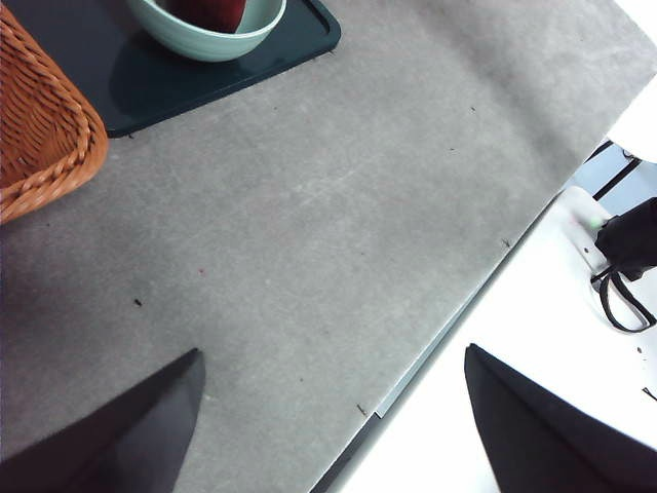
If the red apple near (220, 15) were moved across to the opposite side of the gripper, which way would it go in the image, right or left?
right

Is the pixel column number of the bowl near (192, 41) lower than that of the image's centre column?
yes

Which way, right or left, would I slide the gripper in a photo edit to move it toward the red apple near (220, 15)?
left

